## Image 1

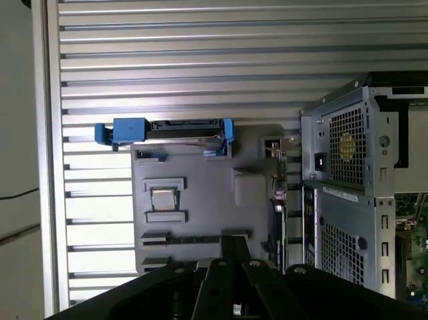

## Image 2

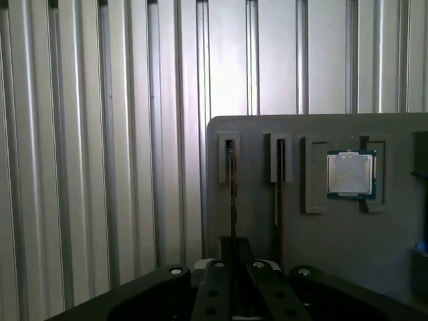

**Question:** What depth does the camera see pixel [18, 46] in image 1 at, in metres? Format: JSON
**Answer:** {"answer_m": 1.155}

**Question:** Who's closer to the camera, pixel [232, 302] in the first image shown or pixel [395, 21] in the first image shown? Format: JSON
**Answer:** {"answer": "pixel [232, 302] in the first image shown"}

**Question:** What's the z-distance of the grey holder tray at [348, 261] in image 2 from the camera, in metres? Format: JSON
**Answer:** {"answer_m": 0.208}

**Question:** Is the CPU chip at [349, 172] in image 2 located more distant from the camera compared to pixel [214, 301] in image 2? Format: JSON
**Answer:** {"answer": true}

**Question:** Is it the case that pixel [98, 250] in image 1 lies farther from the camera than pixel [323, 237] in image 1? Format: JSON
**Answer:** {"answer": true}

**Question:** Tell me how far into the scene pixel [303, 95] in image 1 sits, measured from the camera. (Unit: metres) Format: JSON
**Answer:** {"answer_m": 0.378}

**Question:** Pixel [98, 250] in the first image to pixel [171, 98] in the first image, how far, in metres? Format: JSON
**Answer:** {"answer_m": 0.244}

